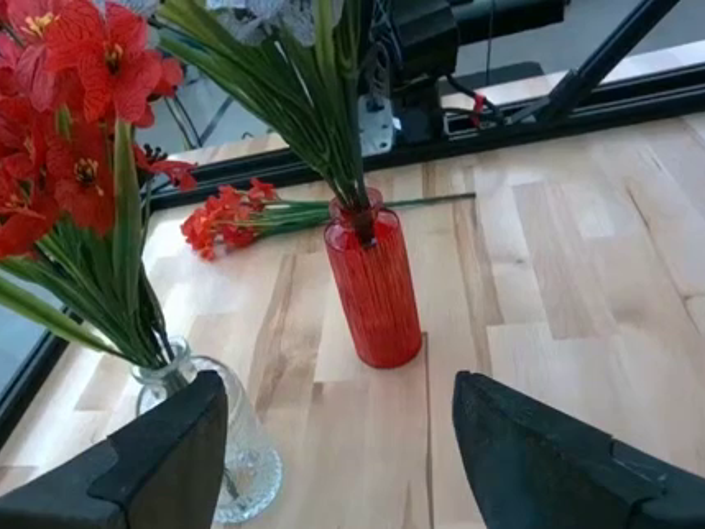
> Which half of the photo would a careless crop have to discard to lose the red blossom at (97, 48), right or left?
left
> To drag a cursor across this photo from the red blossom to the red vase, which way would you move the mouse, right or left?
right
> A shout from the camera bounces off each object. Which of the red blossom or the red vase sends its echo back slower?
the red vase
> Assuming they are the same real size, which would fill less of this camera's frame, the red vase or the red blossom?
the red vase
